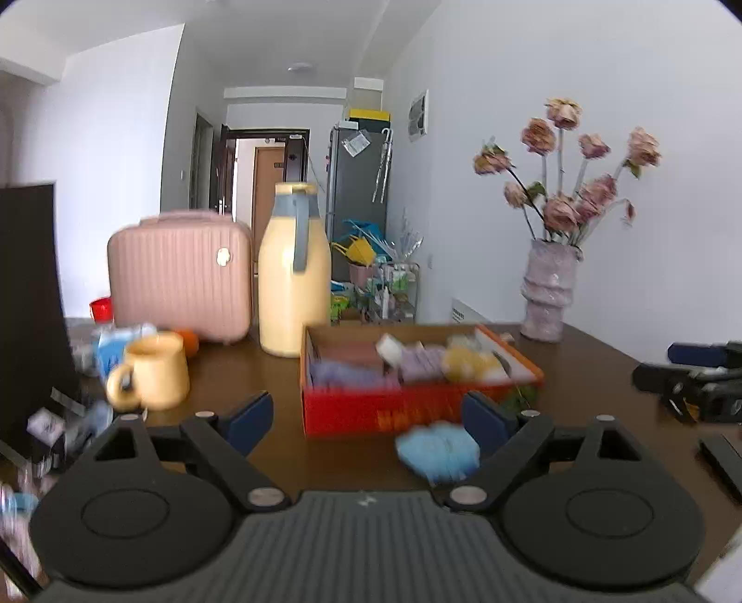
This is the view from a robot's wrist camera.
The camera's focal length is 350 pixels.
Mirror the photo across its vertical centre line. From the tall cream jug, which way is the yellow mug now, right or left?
right
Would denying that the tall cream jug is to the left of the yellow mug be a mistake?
no
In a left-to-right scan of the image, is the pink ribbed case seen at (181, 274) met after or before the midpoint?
before
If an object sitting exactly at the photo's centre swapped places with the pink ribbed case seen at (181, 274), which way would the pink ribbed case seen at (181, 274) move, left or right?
right
